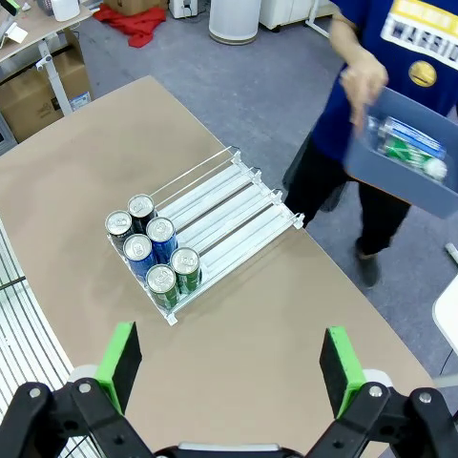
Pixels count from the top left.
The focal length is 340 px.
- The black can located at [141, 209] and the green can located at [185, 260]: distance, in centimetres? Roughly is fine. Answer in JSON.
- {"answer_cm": 14}
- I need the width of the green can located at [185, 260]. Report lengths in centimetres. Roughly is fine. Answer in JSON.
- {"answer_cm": 4}
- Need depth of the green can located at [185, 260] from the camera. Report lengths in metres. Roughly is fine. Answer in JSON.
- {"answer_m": 0.60}
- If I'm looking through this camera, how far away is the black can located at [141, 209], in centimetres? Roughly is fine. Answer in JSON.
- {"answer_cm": 65}
